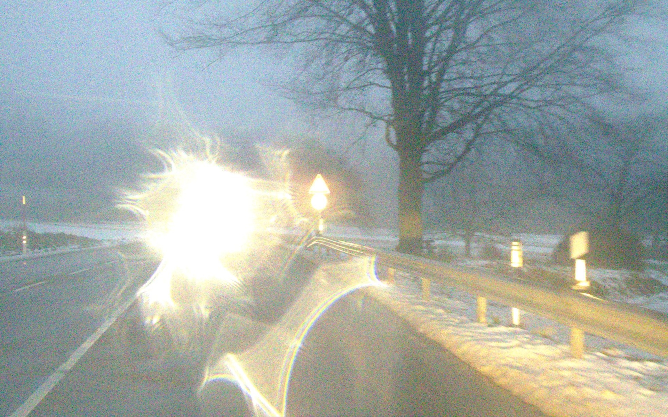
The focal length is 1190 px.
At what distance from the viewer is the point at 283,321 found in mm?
15568

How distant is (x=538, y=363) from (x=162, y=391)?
10.8 feet

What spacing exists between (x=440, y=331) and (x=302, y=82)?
19.8 m

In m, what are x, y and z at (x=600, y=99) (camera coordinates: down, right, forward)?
(-2.20, 5.69, 25.25)

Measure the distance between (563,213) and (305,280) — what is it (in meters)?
35.7

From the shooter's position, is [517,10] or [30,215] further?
[30,215]

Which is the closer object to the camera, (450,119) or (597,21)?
(450,119)

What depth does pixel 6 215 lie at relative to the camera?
44.4 meters

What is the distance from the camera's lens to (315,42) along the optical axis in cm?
2798

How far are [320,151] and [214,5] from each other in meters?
19.3

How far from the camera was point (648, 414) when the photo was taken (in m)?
7.92

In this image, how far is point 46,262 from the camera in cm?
4475

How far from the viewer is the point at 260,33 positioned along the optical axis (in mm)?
27581

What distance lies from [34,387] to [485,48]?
22.0 meters

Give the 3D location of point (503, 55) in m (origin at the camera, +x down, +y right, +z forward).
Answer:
(-3.54, 4.10, 28.50)

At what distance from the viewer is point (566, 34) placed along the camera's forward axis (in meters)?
27.0

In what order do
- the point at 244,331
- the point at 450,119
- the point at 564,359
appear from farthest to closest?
the point at 450,119
the point at 244,331
the point at 564,359

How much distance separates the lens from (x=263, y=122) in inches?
1801

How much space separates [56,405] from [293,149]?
3675 centimetres

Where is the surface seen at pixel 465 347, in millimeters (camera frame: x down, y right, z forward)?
(1483, 1396, 12429)

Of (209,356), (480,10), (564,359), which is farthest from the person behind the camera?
(480,10)

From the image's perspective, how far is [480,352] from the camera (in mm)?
11686
